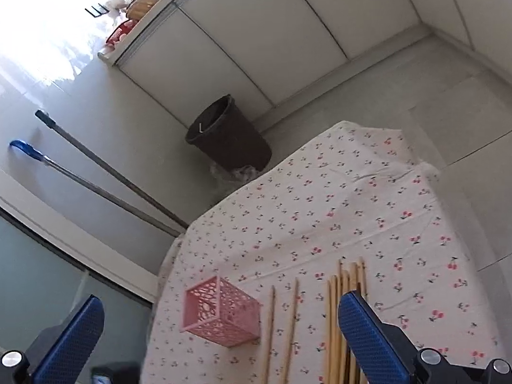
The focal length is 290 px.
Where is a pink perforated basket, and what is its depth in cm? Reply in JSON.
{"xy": [220, 317], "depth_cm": 36.6}
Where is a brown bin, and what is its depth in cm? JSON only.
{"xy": [227, 135], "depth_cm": 107.3}
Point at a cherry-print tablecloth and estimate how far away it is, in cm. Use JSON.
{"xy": [322, 211], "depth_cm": 46.4}
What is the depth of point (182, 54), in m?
1.09
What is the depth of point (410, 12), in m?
0.78
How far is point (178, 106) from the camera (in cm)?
129.1
